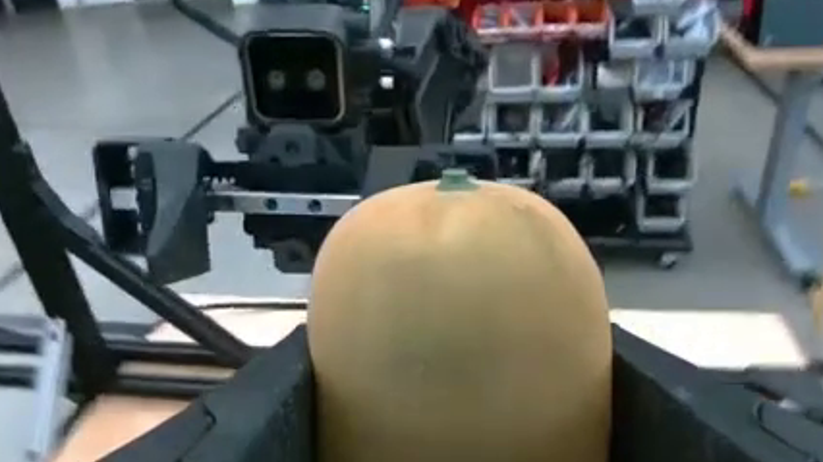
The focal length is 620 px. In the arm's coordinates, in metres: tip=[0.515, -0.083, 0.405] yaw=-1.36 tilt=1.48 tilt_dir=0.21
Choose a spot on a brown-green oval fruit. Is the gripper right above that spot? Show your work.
Brown-green oval fruit: pixel (456, 372)
Going straight down, the gripper lands at: (452, 346)
Gap right in the picture: about -0.002 m
Gap up in the picture: about -0.026 m
Picture right, in the arm's axes = (cos(yaw), sin(yaw)) = (cos(-1.36), sin(-1.36)) = (0.209, -0.978)
Picture up, in the arm's axes = (-sin(yaw), cos(yaw)) = (0.978, 0.209)
Move = gap right * picture right + gap up * picture up = -0.002 * (0.209, -0.978) + (-0.026) * (0.978, 0.209) = (-0.026, -0.003) m
Target = tip + move = (0.515, -0.083) + (-0.026, -0.003) = (0.489, -0.086) m
Length of the move = sqrt((-0.026)^2 + (-0.003)^2) = 0.026 m
Lined up (within 0.02 m)? 0.026 >= 0.02, so no
